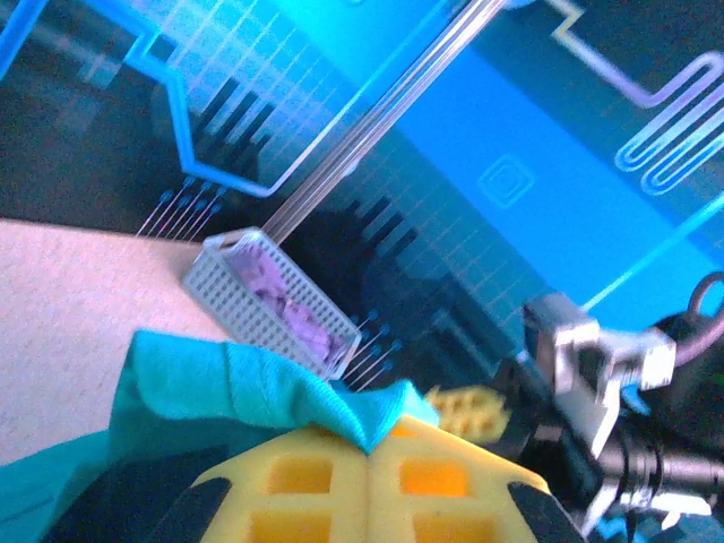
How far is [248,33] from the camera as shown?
21.65 inches

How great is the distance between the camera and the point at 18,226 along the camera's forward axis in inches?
20.98

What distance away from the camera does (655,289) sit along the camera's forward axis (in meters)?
0.668

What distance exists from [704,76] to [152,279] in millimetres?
873

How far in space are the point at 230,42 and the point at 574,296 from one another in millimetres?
628

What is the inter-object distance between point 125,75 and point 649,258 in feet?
2.493

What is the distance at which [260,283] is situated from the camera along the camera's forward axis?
2.147 feet

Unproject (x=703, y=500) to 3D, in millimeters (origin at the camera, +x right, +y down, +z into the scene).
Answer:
(202, 136, 259)

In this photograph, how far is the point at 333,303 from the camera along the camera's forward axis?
884 mm

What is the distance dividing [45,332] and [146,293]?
16.5 cm

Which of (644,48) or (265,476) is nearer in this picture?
(265,476)

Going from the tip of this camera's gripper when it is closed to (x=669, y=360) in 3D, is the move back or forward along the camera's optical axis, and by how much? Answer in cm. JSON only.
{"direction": "forward", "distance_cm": 11.8}

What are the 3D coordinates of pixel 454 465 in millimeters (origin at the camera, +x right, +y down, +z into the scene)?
(15, 31, 70)

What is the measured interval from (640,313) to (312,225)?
60.4 centimetres

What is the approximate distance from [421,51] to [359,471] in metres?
0.859

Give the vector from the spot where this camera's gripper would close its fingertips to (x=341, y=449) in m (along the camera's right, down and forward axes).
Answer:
(-0.005, -0.005, -0.021)

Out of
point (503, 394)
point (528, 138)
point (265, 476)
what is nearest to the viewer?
point (265, 476)

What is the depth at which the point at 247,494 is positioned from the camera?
0.197 feet

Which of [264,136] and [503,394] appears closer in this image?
[503,394]

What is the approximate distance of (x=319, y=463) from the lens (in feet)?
0.231

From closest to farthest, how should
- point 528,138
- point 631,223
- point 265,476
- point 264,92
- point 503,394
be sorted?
point 265,476 < point 503,394 < point 264,92 < point 631,223 < point 528,138

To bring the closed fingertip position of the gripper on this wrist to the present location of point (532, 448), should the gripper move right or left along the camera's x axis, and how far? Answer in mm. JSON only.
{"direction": "right", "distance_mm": 91}

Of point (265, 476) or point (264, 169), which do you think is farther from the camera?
point (264, 169)

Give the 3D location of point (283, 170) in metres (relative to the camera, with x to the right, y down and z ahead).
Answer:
(-0.145, -0.185, 0.811)

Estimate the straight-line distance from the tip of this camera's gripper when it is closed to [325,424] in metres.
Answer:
0.018

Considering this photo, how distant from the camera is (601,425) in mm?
228

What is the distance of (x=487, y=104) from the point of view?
77.6 cm
